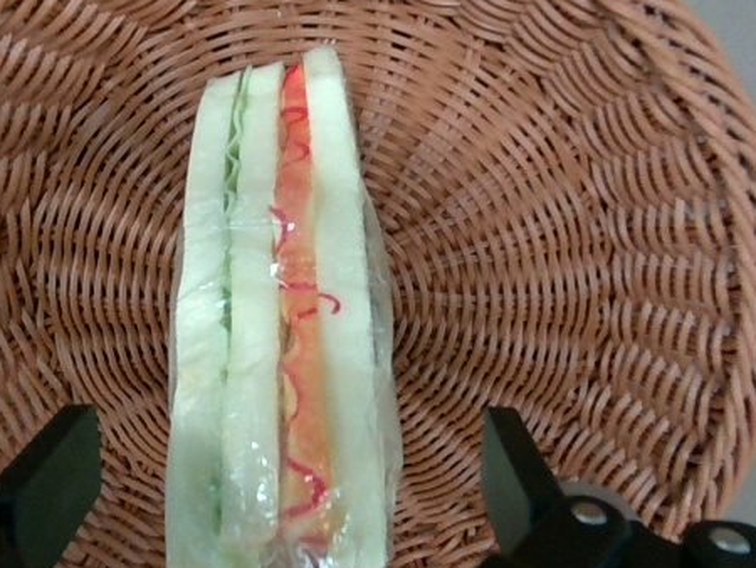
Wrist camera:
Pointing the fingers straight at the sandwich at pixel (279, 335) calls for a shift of 0 centimeters left and 2 centimeters up.
